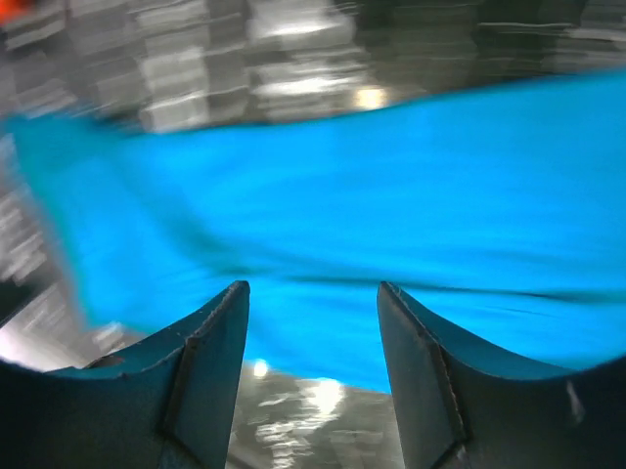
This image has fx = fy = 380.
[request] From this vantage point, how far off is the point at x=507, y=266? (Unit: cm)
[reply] 20.9 centimetres
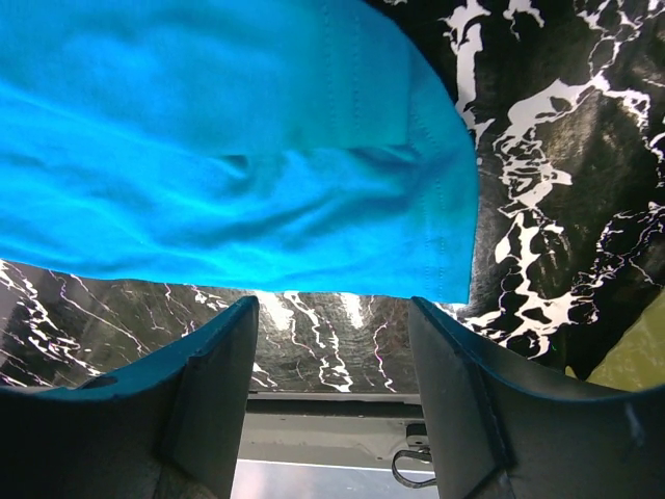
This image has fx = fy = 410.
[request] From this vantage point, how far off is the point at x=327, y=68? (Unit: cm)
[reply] 12.8 centimetres
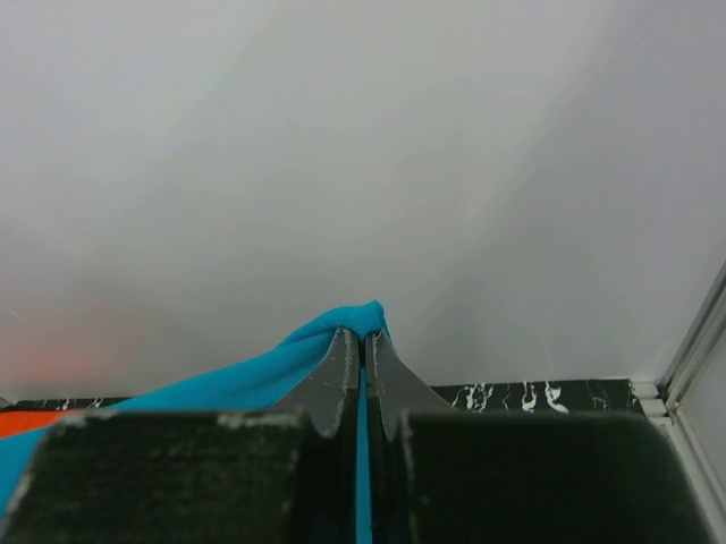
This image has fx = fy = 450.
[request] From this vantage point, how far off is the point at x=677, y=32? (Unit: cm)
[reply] 36.3 centimetres
